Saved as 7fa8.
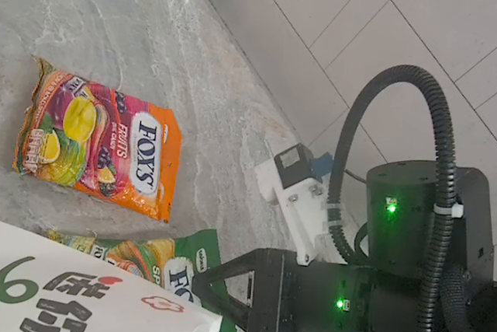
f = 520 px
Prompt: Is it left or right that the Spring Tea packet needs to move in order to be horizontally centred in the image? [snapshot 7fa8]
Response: Right

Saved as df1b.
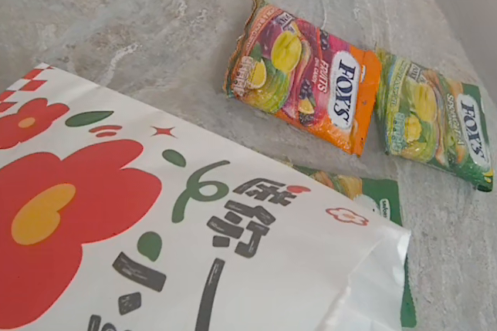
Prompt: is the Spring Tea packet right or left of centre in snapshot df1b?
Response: Right

